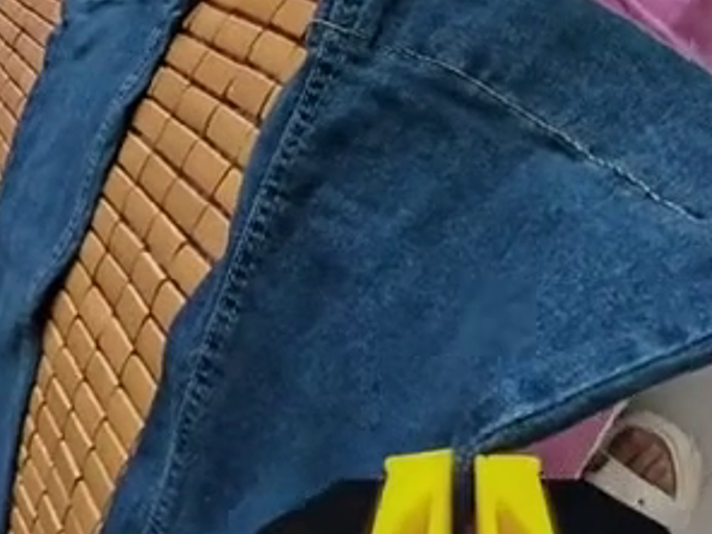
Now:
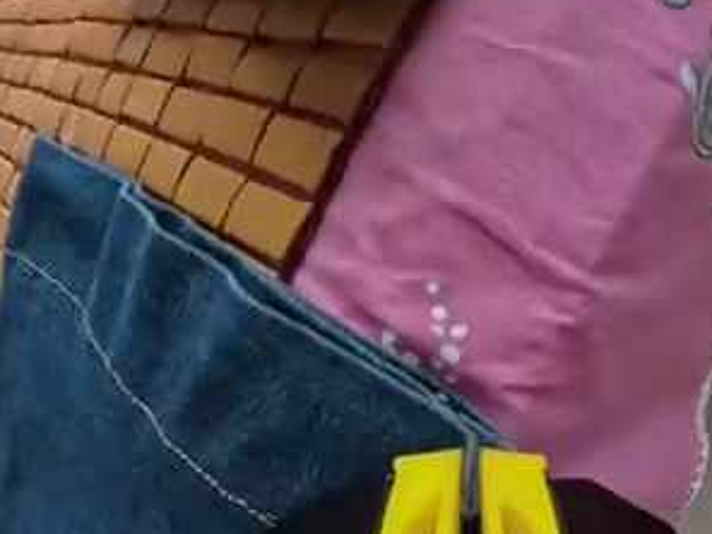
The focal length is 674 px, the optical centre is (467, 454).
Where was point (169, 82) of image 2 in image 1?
out of view
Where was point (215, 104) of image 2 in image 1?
out of view
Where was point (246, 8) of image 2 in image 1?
out of view
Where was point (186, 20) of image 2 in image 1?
out of view
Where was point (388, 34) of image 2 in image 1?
out of view
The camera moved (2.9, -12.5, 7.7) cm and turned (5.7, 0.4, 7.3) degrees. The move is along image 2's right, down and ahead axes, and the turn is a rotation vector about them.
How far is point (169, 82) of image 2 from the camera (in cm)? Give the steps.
Same point in image 1: out of view, so can't triangulate
Depth ~ 27.8 cm
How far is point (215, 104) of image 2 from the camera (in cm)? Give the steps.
Same point in image 1: out of view, so can't triangulate
Depth ~ 25.6 cm
